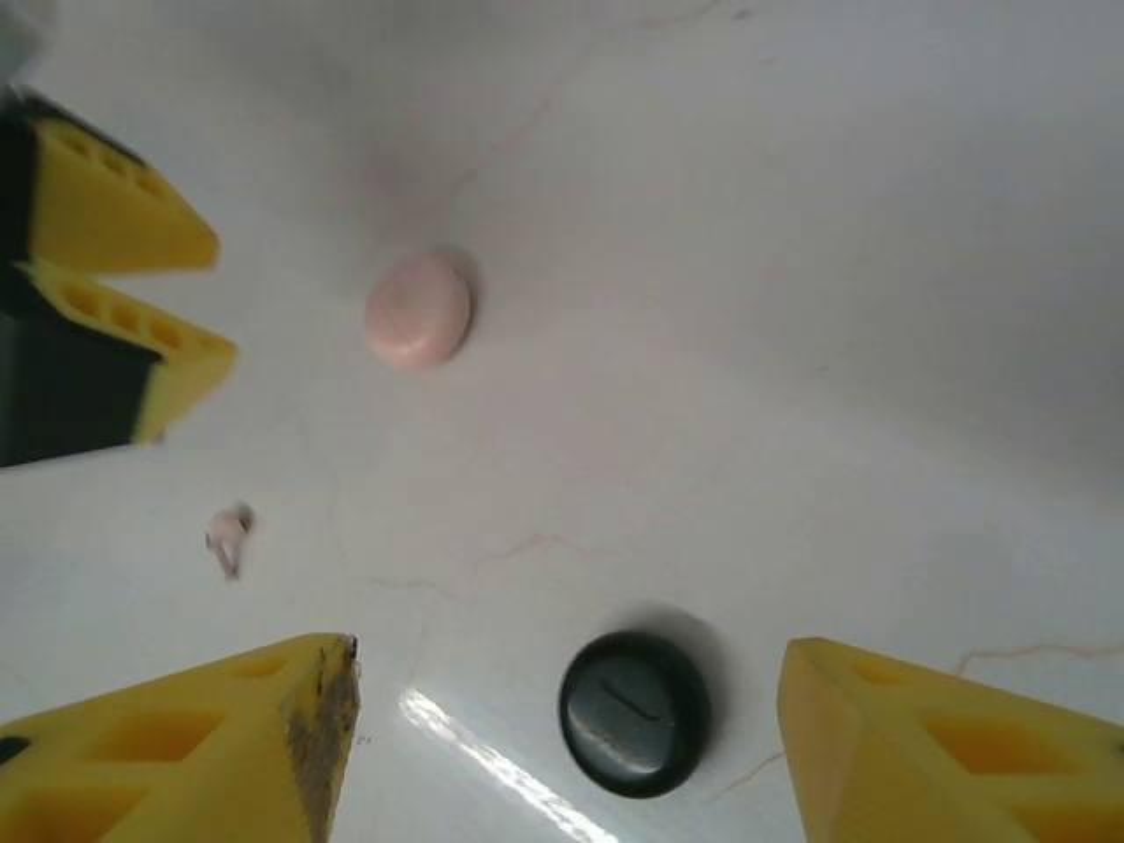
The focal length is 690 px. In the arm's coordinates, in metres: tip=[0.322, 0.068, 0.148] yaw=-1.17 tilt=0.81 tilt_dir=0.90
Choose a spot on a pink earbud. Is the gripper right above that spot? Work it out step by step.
Pink earbud: pixel (230, 536)
Going straight down, the gripper lands at: (768, 619)
Gap right in the image ≈ -0.249 m
Gap up in the image ≈ 0.030 m
Image right, in the arm's axes = (cos(yaw), sin(yaw)) = (cos(-1.17), sin(-1.17)) = (0.390, -0.921)
Image up, in the arm's axes = (-sin(yaw), cos(yaw)) = (0.921, 0.390)
Move = gap right · image right + gap up · image up = -0.249 · (0.390, -0.921) + 0.030 · (0.921, 0.390) = (-0.069, 0.241) m
Goal = tip + move = (0.322, 0.068) + (-0.069, 0.241) = (0.253, 0.309) m
Length of the move = √((-0.069)² + 0.241²) = 0.251 m
Lined up (within 0.02 m)? 0.251 ≥ 0.02, so no
